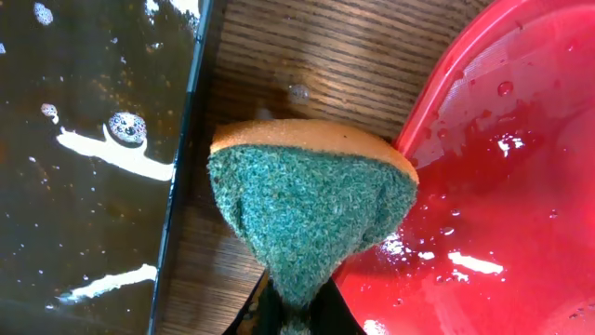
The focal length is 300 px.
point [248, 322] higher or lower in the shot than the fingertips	Lower.
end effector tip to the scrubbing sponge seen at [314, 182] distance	4.0 centimeters.
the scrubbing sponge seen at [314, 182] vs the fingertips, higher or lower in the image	Higher.
